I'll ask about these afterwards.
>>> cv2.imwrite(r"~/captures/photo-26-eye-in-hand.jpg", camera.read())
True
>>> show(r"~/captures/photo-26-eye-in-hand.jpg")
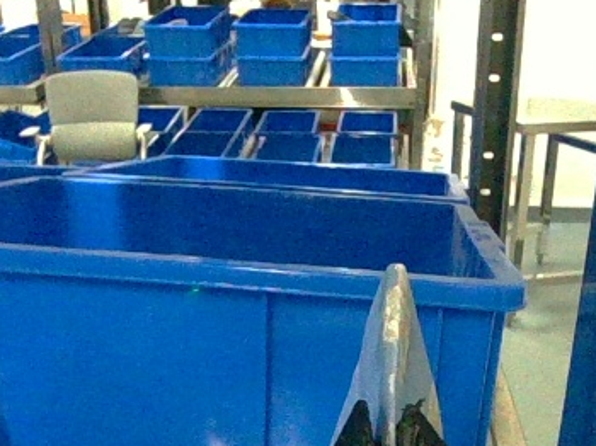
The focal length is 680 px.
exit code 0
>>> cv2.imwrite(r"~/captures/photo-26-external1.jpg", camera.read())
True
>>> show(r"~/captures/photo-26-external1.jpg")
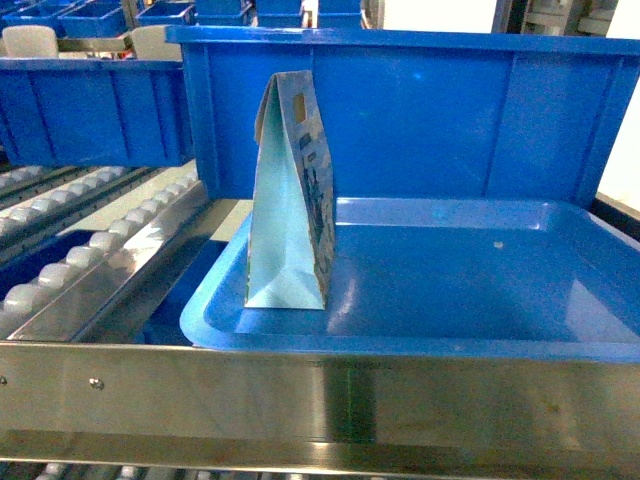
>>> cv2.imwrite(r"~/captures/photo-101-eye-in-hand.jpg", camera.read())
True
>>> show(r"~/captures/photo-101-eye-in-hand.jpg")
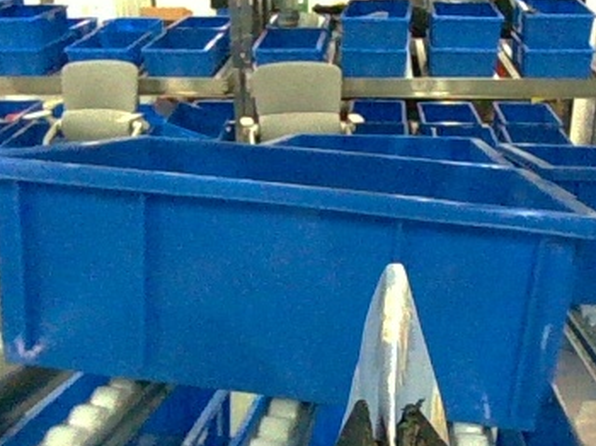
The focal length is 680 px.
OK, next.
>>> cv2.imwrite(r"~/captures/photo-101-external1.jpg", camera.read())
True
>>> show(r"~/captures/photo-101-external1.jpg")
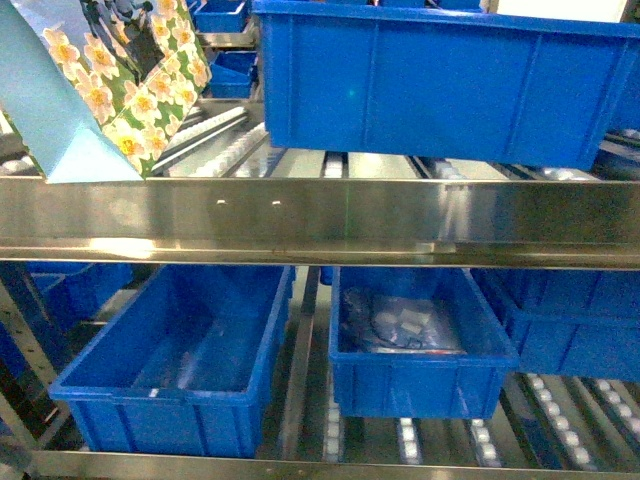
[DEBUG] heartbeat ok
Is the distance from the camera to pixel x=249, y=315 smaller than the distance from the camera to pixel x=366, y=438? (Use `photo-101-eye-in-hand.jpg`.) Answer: No.
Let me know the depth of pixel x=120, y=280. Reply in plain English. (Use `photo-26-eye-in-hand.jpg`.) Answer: The camera is 40cm from pixel x=120, y=280.
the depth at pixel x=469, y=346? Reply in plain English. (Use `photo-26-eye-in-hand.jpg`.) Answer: Roughly 38cm.
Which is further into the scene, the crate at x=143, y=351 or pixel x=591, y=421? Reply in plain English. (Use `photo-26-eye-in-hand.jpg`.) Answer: The crate at x=143, y=351 is further away.
